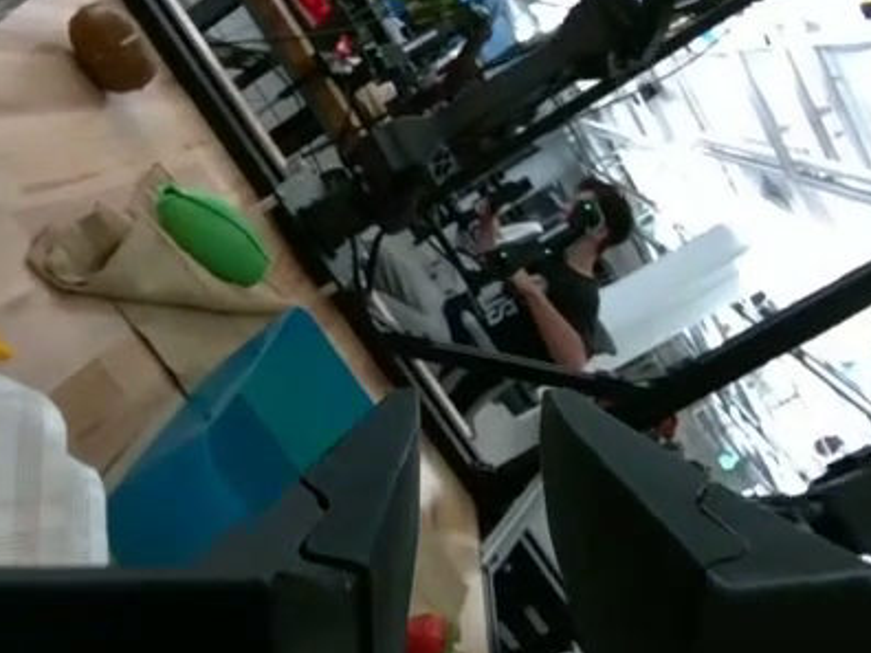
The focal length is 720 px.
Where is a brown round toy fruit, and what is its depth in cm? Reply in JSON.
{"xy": [106, 40], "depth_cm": 49.6}
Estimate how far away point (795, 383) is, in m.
4.12
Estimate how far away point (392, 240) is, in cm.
81.9
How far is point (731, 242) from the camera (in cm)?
412.2
